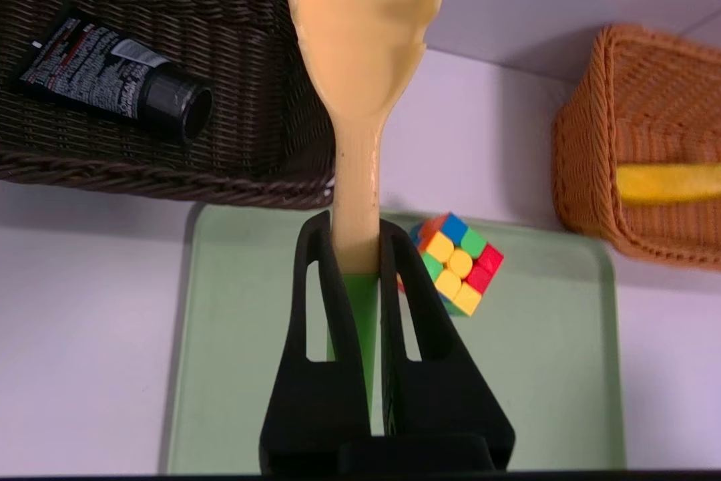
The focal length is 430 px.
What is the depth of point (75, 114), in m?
0.308
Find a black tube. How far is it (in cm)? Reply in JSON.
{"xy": [116, 74], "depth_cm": 28.0}
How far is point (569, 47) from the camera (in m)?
0.394
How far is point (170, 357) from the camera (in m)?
0.307
